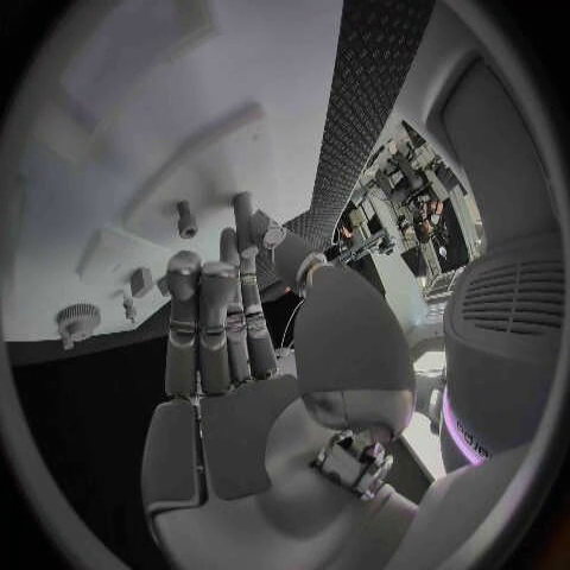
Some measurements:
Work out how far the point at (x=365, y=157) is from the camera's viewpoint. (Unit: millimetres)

That's 174 millimetres.

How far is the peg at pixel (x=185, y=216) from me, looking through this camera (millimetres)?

I'd estimate 92 millimetres.

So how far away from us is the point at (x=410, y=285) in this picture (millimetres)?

The depth is 2501 millimetres.

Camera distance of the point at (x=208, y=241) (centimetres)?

The camera is 15.8 centimetres from the point at (x=208, y=241).

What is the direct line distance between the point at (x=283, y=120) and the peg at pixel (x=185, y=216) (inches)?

It's about 3.3 inches.

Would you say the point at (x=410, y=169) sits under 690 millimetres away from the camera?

No

